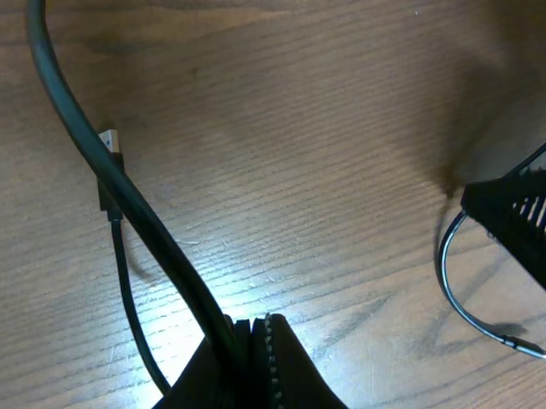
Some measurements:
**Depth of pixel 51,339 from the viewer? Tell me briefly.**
Depth: 187 millimeters.

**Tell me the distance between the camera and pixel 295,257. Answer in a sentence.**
I'd say 221 millimeters.

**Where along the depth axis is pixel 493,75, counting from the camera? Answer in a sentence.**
I'd estimate 247 millimeters.

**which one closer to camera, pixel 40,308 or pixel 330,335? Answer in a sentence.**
Pixel 40,308 is closest.

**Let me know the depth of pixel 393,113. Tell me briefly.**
Maybe 230 millimeters.

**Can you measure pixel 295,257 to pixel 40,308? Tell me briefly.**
Somewhere around 141 millimeters.

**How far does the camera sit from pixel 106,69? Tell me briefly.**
183 millimeters.

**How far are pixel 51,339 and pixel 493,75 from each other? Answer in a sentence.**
The distance is about 308 millimeters.

